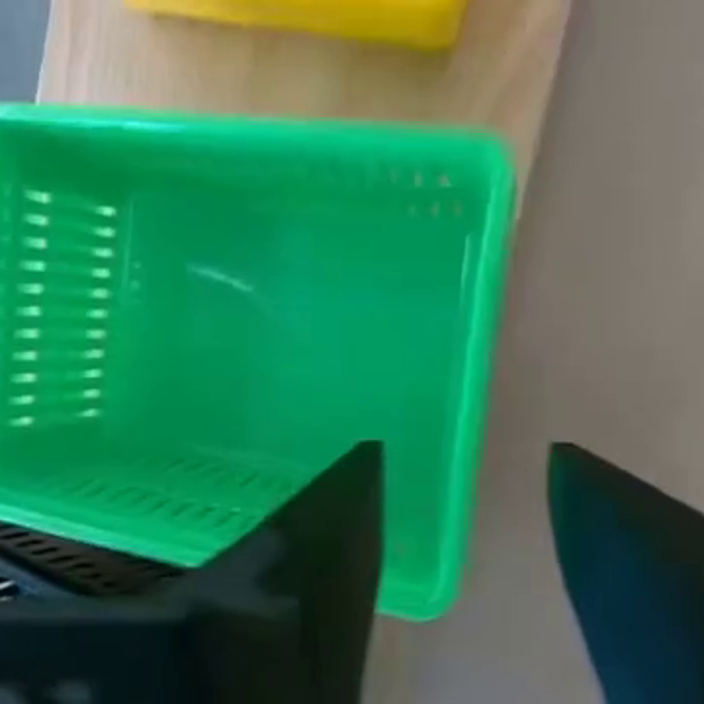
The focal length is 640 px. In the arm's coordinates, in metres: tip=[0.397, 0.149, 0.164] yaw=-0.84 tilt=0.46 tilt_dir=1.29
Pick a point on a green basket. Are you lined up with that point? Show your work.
Green basket: pixel (220, 343)
Going straight down, the gripper lands at: (531, 420)
Gap right in the image ~ -0.110 m
Gap up in the image ~ 0.030 m
Image right, in the arm's axes = (cos(yaw), sin(yaw)) = (cos(-0.84), sin(-0.84)) = (0.667, -0.745)
Image up, in the arm's axes = (-sin(yaw), cos(yaw)) = (0.745, 0.667)
Move = gap right * image right + gap up * image up = -0.110 * (0.667, -0.745) + 0.030 * (0.745, 0.667) = (-0.051, 0.102) m
New position = tip + move = (0.397, 0.149) + (-0.051, 0.102) = (0.346, 0.251) m
Length of the move = sqrt((-0.051)**2 + 0.102**2) = 0.114 m
Lined up (within 0.02 m)? 0.114 >= 0.02, so no
